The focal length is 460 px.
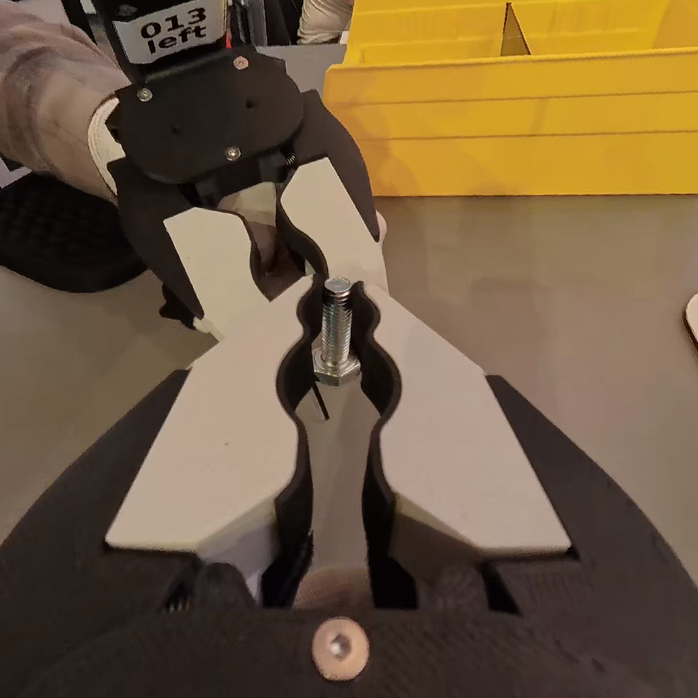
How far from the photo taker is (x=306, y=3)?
1.72 meters

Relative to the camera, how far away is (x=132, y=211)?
0.17 meters

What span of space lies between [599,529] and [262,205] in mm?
165

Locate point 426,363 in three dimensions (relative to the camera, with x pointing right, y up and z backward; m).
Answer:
(0.016, -0.003, -0.098)

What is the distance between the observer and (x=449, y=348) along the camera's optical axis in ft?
0.34

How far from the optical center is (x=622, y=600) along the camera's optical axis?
60 millimetres

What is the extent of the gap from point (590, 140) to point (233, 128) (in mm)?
250

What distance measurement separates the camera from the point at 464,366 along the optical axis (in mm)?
98

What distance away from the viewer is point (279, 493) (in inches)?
2.80

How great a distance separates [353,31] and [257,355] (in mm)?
461

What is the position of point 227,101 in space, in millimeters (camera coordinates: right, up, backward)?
(-48, 98, -177)

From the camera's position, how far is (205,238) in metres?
0.17

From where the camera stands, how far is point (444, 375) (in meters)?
0.10

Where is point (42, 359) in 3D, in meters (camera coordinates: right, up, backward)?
(-0.188, -0.005, -0.280)

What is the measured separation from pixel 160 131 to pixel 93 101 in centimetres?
14.8

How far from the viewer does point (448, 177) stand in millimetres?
342
